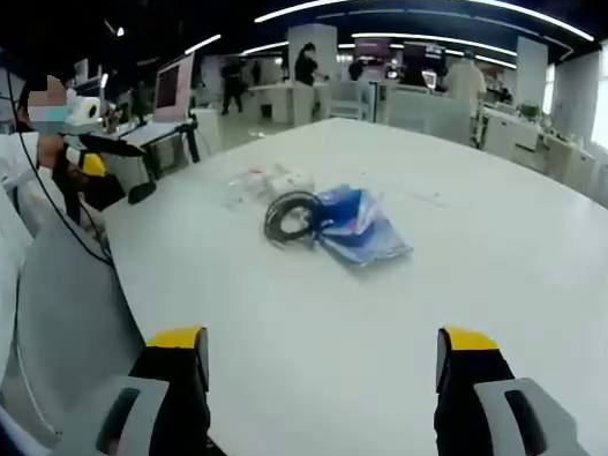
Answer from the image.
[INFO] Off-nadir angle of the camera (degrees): 54 degrees
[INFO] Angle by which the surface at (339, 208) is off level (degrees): 65 degrees
